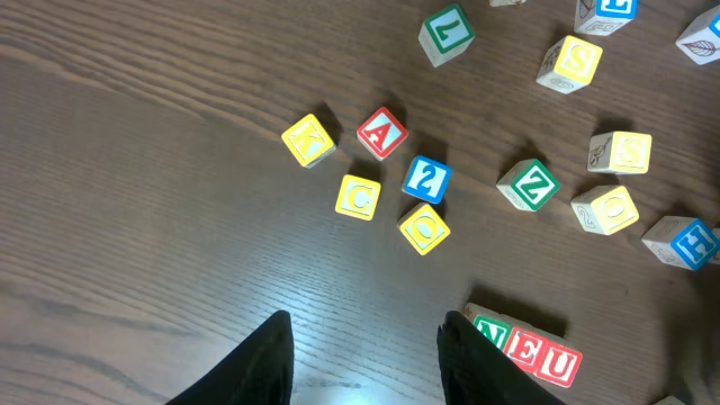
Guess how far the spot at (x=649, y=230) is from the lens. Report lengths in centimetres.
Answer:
30.8 cm
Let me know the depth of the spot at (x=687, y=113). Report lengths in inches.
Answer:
12.0 in
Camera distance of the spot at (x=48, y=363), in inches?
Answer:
12.6 in
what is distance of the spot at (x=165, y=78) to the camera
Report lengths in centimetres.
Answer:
30.7 cm
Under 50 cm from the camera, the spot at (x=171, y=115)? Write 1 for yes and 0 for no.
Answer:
1
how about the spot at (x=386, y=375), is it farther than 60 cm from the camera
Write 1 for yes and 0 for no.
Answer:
0
